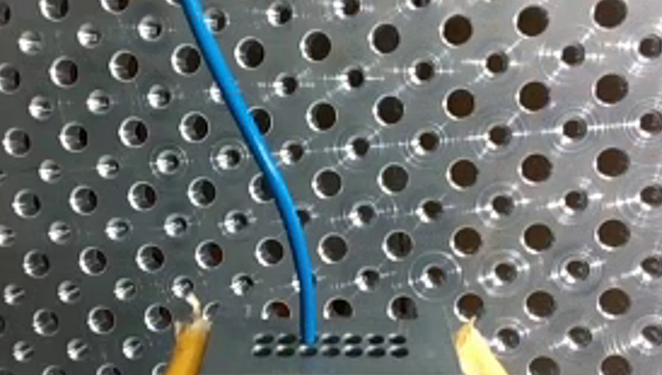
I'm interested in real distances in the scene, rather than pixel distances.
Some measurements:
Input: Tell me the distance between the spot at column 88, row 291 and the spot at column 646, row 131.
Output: 17.7 cm.
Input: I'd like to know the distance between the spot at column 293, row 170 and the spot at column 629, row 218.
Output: 9.8 cm.
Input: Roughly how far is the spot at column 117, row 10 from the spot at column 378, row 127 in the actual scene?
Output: 8.7 cm.
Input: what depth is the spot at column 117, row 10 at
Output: 22.6 cm.
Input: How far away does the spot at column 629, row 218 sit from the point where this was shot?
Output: 20.7 cm.
